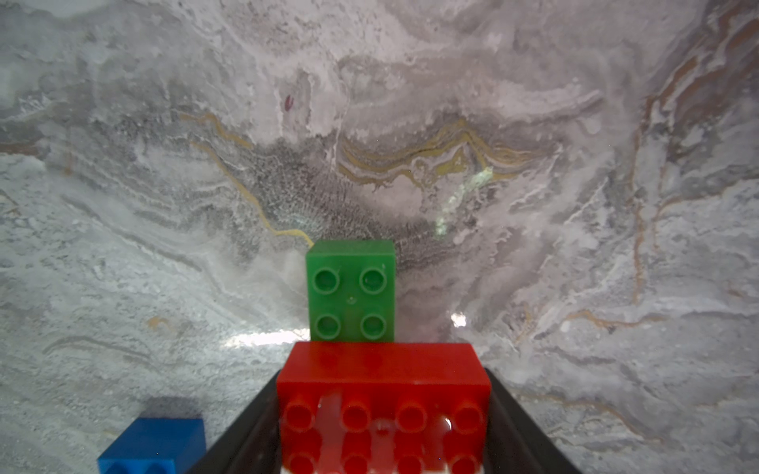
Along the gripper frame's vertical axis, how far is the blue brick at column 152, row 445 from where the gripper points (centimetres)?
Should be 4.2 cm down.
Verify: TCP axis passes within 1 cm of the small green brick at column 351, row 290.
no
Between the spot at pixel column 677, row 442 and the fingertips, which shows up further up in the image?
In the image, the fingertips appear further up.
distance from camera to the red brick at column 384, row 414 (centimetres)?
Looks like 7.7 cm.
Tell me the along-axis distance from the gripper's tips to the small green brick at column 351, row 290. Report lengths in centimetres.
Looks like 1.2 cm.
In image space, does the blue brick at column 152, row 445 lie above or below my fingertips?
In the camera image, the blue brick at column 152, row 445 is below the fingertips.
